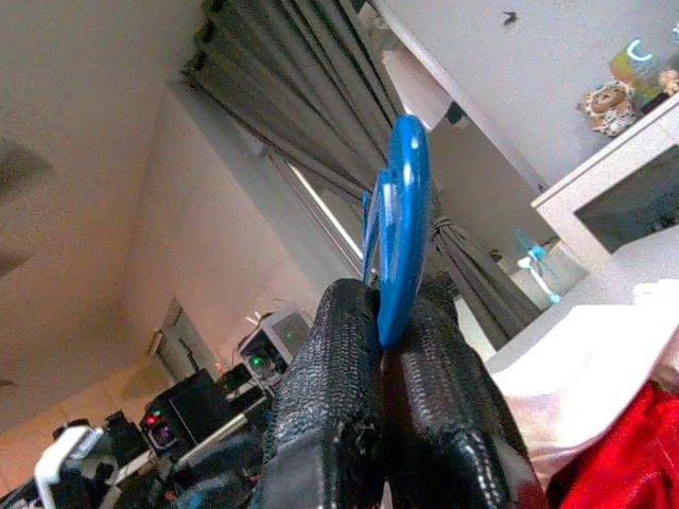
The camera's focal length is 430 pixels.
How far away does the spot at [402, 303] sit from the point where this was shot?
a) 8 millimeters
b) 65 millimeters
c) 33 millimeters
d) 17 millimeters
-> b
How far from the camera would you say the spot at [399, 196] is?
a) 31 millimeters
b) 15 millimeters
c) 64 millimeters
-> c
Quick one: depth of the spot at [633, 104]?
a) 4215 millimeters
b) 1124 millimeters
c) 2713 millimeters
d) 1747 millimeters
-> b
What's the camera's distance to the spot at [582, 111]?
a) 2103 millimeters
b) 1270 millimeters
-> b
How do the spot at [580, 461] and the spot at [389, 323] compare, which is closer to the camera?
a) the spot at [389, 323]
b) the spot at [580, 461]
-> a
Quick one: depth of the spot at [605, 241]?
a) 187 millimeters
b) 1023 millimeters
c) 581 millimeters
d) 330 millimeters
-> b
